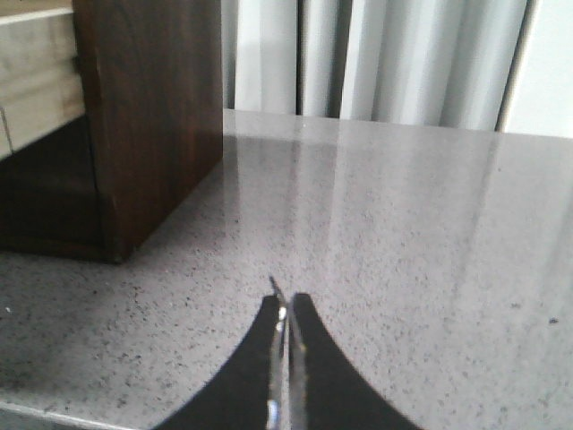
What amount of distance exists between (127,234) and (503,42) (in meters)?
0.603

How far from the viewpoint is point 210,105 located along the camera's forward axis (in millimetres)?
472

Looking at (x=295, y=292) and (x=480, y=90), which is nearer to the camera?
(x=295, y=292)

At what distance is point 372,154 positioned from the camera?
585 mm

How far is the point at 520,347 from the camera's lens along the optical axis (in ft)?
0.870

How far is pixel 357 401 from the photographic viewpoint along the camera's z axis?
6.9cm

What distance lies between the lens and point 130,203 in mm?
323

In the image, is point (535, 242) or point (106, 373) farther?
point (535, 242)

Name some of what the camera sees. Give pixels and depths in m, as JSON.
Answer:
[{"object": "scissors", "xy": [275, 287], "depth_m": 0.308}]

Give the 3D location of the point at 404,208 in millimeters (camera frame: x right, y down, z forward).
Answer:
(114, 3, 436)

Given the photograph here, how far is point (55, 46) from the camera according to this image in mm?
242

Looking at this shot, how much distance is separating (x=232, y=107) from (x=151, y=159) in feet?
1.553

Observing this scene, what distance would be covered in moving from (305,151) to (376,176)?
114 millimetres

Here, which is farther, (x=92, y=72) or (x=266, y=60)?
(x=266, y=60)

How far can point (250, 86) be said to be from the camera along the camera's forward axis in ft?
2.484

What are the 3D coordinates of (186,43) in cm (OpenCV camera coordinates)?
(-9.0, -14.2, 38.6)

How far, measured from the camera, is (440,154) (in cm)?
59.5

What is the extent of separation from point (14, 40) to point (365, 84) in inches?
23.05
